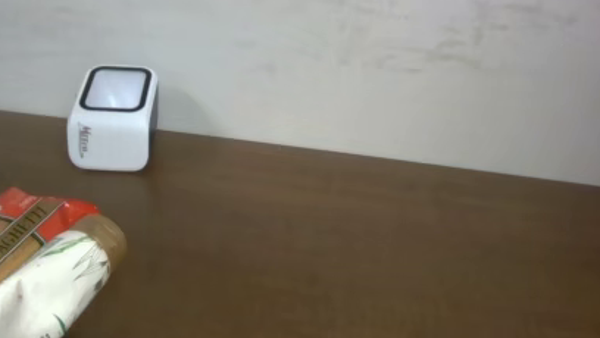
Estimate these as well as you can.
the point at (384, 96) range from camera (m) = 0.607
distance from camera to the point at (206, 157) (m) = 0.581
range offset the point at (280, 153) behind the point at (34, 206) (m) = 0.260
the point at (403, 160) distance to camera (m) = 0.641
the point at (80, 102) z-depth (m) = 0.513
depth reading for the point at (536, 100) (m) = 0.600
